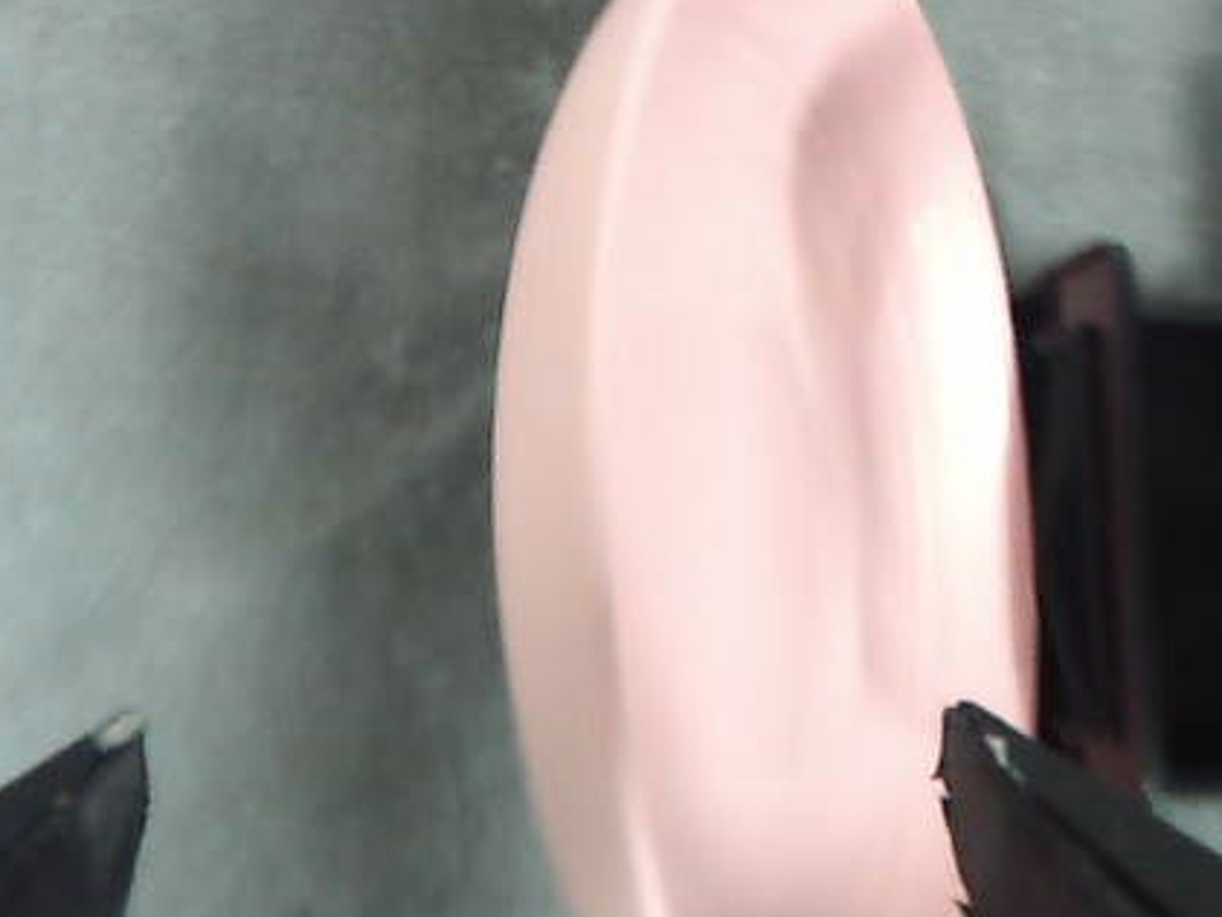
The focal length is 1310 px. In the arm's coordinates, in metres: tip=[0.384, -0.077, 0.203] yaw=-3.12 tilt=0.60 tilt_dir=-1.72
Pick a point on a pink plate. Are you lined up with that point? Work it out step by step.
Pink plate: pixel (761, 488)
Going straight down, the gripper lands at: (524, 750)
Error right in the image ≈ 0.053 m
Error up in the image ≈ 0.048 m
Image right, in the arm's axes = (cos(yaw), sin(yaw)) = (cos(-3.12), sin(-3.12)) = (-1.000, -0.022)
Image up, in the arm's axes = (-sin(yaw), cos(yaw)) = (0.022, -1.000)
Move = error right * image right + error up * image up = 0.053 * (-1.000, -0.022) + 0.048 * (0.022, -1.000) = (-0.052, -0.049) m
New position = tip + move = (0.384, -0.077) + (-0.052, -0.049) = (0.332, -0.126) m
Length of the move = sqrt((-0.052)^2 + (-0.049)^2) = 0.071 m
Lined up (within 0.02 m)? 0.071 >= 0.02, so no
